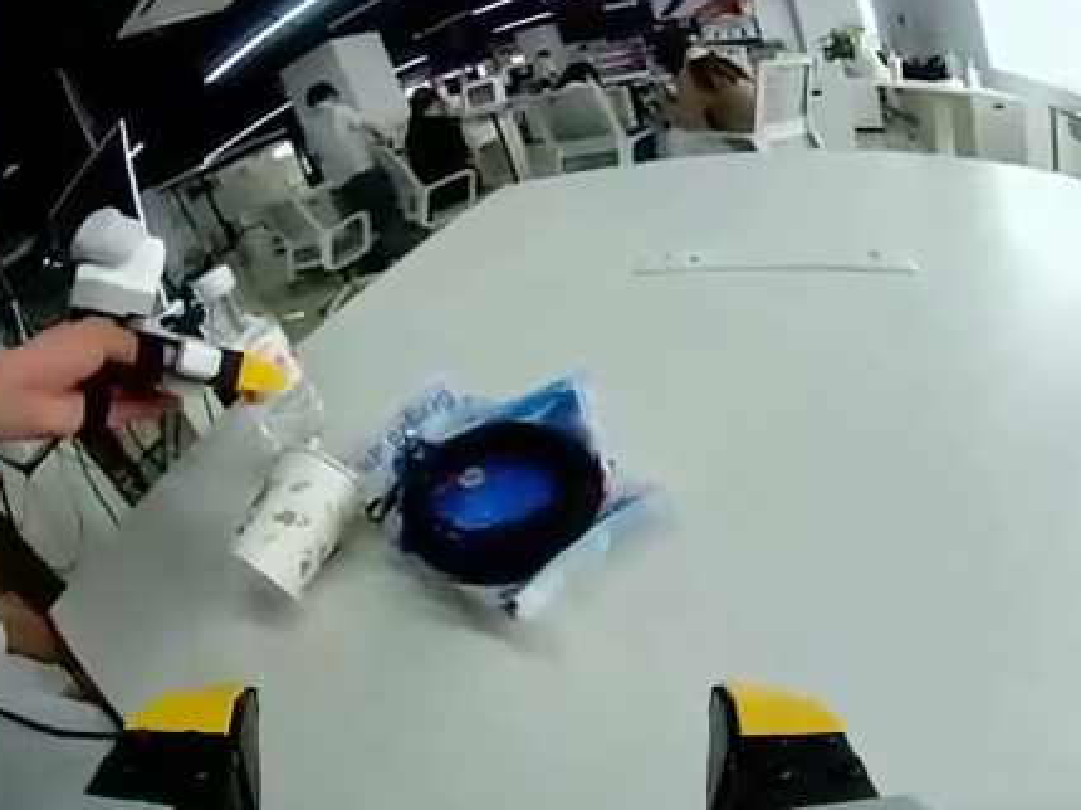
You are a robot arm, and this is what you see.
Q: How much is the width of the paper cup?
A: 2 in
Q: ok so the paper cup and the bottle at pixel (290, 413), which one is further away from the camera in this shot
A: The bottle
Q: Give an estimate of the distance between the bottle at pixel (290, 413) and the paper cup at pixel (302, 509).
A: 6 in
